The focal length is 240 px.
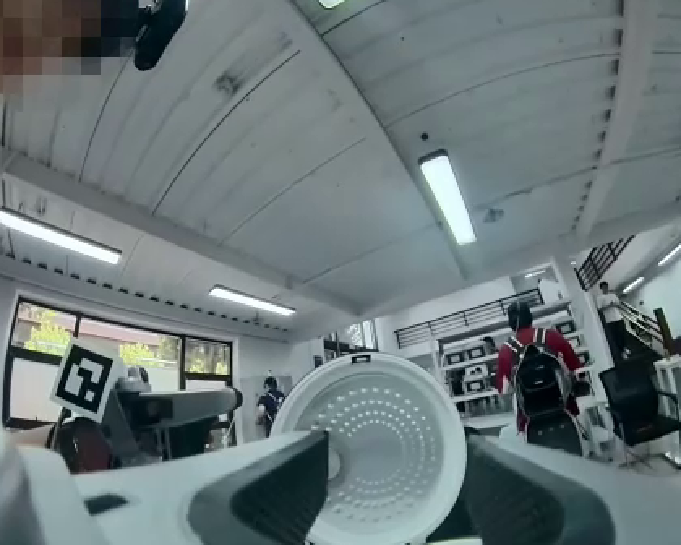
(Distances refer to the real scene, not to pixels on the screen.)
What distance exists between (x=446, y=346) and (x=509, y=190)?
7.071ft

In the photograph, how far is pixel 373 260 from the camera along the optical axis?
10.167 feet

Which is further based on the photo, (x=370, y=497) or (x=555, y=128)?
(x=555, y=128)

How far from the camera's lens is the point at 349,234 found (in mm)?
2633

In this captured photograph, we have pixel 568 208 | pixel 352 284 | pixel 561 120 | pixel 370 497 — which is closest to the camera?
pixel 370 497

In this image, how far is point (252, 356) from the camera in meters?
4.42

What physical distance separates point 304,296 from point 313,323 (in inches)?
56.11

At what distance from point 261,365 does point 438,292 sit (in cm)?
348.6

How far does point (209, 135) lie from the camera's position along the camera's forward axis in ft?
5.16

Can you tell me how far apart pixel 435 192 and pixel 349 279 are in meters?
2.02

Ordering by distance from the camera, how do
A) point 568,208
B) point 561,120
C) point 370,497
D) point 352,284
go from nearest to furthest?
1. point 370,497
2. point 561,120
3. point 568,208
4. point 352,284

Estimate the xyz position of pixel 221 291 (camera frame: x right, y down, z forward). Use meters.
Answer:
(-1.333, 0.176, 2.716)

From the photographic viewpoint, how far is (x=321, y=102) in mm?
1463

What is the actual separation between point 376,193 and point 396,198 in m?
0.20

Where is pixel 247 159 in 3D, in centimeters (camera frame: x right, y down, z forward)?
(-69.5, -83.0, 178.5)

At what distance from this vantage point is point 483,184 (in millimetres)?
2028

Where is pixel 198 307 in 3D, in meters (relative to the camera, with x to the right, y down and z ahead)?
(-2.296, 0.488, 3.816)

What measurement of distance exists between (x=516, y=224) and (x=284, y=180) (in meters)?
2.60

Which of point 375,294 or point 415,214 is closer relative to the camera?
point 415,214

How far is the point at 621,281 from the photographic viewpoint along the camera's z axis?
3.21 metres

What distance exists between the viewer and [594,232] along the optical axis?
7.766 feet

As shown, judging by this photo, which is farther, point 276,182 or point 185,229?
point 185,229

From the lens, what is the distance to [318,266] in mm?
3150
